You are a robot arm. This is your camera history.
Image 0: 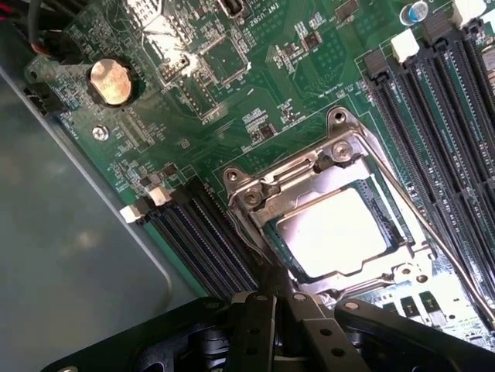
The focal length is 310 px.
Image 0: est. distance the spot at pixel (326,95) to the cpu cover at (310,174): 3.4cm.
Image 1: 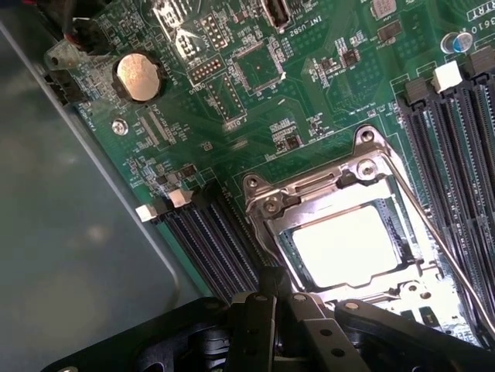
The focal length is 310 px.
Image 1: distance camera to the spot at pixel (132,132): 14.8cm.
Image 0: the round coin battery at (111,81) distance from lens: 13.5cm.
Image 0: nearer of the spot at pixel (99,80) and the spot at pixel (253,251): The spot at pixel (99,80).
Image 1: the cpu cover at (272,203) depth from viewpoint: 14.5cm.
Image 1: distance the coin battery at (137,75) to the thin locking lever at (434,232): 15.3cm.
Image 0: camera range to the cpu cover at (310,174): 13.5cm.
